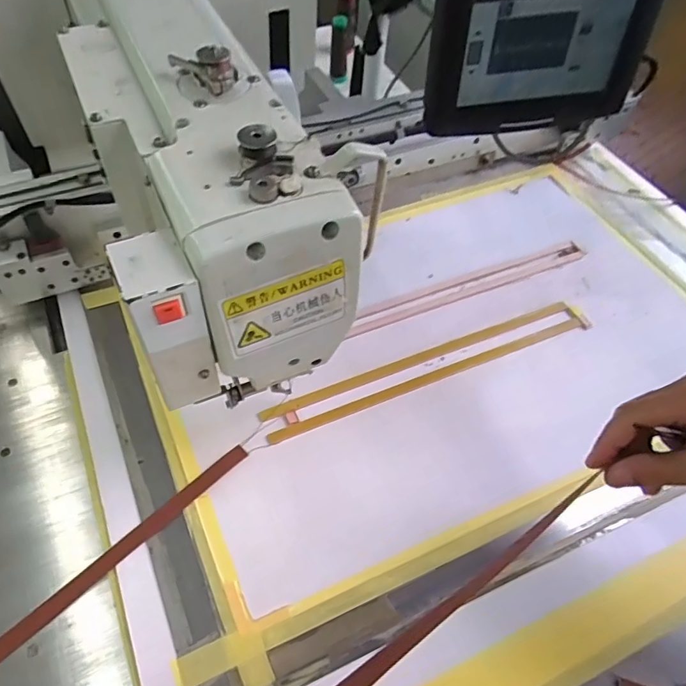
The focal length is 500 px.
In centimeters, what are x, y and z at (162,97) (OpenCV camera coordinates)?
(-13.6, -18.1, 38.0)

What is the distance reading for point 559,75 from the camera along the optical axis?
51.4 cm

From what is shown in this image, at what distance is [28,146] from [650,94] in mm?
1805

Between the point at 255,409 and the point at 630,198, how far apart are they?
2.032 ft

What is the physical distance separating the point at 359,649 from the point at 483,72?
1.700 ft

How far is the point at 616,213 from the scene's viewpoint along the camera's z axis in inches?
29.28

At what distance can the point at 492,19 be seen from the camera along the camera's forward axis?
0.465 m

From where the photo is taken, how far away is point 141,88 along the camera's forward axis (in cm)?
39.6

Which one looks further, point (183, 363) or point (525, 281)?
point (525, 281)

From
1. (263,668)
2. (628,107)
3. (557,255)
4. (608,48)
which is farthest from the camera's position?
(628,107)

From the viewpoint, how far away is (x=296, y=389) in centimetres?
51.3

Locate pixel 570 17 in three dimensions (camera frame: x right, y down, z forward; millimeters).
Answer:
(195, -280, 481)

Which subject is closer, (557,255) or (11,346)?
(11,346)

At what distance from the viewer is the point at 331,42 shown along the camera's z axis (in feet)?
3.494

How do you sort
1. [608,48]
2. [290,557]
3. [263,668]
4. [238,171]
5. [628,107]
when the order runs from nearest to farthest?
1. [238,171]
2. [263,668]
3. [290,557]
4. [608,48]
5. [628,107]

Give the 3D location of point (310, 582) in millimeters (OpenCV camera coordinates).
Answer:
(-30, 219, 435)

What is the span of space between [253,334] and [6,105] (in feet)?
2.020

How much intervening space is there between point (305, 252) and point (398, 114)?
0.412 metres

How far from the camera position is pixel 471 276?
645 millimetres

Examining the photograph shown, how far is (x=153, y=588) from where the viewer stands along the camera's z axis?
395 mm

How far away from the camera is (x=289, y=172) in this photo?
0.324 m

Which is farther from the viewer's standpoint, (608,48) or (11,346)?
(11,346)

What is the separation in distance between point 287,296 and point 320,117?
39.4 cm
